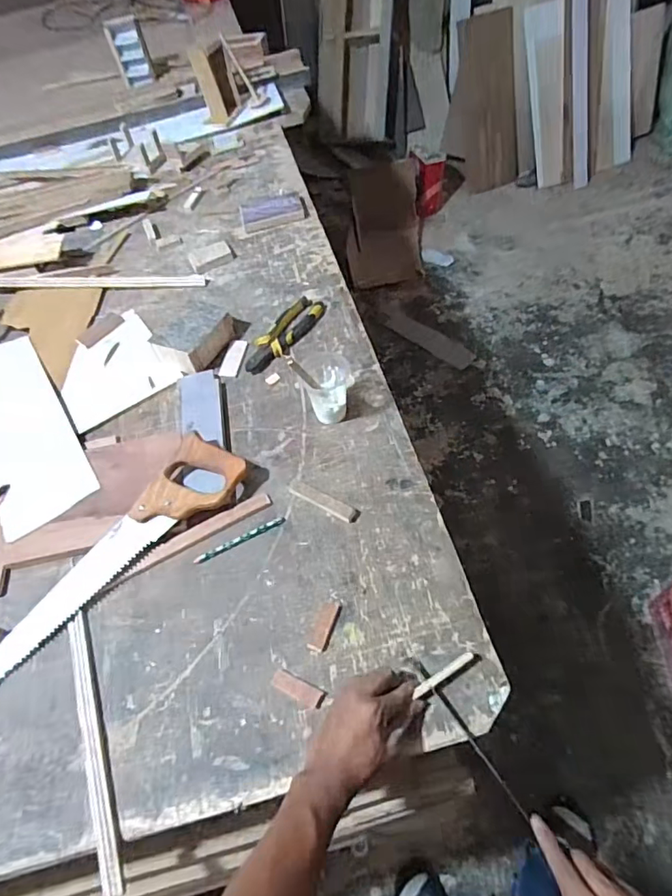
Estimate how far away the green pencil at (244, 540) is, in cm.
68.1
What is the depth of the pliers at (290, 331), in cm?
88.0
